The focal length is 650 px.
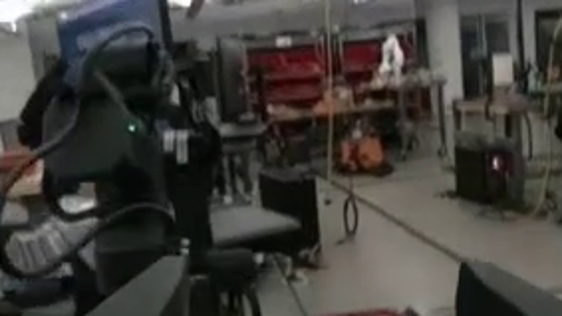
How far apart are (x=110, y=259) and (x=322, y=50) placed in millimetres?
5471

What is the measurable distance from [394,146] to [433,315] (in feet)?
11.00

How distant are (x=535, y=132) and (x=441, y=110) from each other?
841mm

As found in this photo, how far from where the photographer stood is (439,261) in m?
4.21

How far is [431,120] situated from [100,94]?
592.6cm

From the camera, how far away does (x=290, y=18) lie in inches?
223.65

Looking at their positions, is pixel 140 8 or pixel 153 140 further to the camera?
pixel 140 8

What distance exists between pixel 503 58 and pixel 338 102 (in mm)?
1502

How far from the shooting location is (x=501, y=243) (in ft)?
14.66

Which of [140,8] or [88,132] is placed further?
[140,8]

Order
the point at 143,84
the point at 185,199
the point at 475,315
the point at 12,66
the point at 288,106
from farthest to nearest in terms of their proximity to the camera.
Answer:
the point at 288,106
the point at 12,66
the point at 185,199
the point at 143,84
the point at 475,315

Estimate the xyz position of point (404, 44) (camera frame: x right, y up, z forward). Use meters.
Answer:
(1.115, 1.022, 5.905)

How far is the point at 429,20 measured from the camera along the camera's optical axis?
19.257ft

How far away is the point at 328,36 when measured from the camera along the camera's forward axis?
18.499 ft

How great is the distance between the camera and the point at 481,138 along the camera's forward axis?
19.448 ft

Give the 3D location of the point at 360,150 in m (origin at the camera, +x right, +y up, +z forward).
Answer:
(0.787, 0.073, 6.439)

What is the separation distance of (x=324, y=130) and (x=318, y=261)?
6.731 ft

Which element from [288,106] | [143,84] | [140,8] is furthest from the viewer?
[288,106]

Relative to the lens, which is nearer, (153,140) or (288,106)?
(153,140)

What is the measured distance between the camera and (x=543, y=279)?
3.71m

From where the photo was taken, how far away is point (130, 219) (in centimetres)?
50.9

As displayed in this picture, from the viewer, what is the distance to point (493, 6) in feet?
19.13

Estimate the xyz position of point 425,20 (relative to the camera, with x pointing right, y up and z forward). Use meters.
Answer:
(1.304, 1.230, 5.868)
